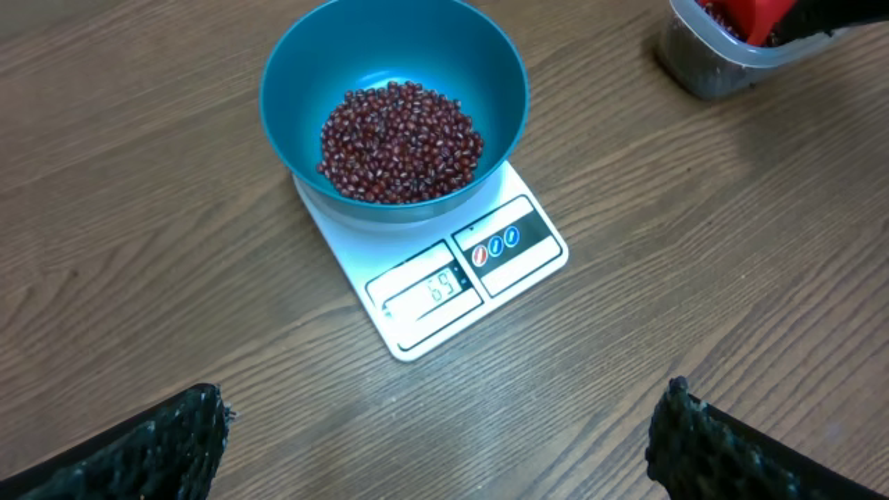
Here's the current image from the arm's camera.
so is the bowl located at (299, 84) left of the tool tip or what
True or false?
True
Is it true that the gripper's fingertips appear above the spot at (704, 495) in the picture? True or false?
True
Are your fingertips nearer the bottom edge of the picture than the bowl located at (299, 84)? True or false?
True
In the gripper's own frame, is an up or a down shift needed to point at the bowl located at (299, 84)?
Up
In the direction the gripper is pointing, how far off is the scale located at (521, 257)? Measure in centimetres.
Approx. 23.0 centimetres
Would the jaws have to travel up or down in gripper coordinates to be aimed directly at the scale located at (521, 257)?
Down
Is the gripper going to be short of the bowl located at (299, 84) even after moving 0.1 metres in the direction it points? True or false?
True
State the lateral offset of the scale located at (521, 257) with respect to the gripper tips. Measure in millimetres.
Right: 56 millimetres
